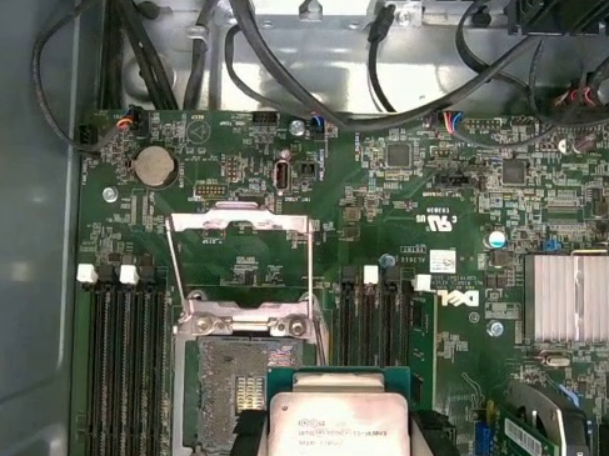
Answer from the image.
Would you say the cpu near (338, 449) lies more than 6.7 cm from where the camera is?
yes
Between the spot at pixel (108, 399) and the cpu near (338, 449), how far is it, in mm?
144 mm
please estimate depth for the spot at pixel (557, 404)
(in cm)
18.1 cm
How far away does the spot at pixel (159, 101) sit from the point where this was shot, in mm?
266 mm
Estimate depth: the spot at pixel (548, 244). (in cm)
24.3 cm
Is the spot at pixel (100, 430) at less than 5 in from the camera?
no
